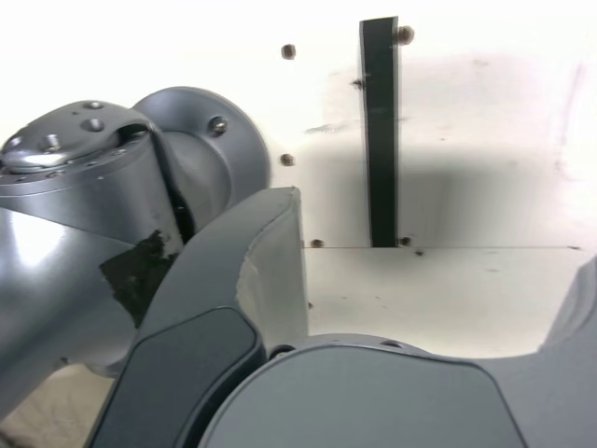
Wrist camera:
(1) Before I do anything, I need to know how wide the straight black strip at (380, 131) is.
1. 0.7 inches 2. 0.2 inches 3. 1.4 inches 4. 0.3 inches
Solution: 1
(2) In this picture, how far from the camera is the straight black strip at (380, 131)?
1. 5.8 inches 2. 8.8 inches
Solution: 2
